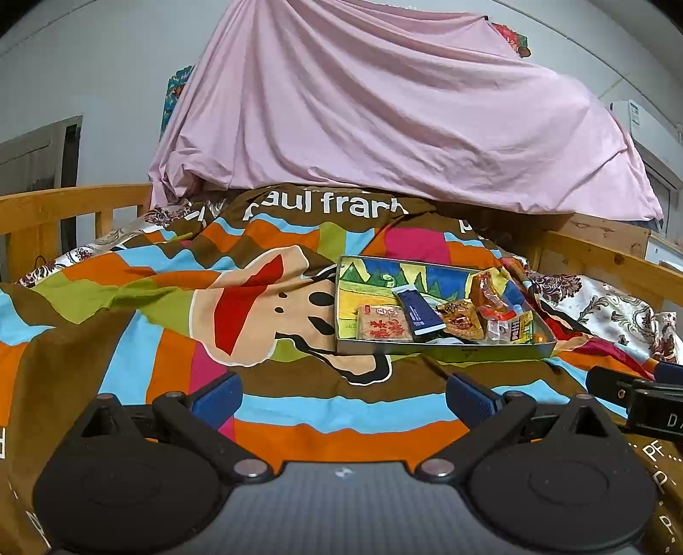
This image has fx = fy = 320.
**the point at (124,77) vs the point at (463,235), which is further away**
the point at (124,77)

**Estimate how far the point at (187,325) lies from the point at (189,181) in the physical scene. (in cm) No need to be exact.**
58 cm

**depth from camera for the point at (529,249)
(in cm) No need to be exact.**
82 cm

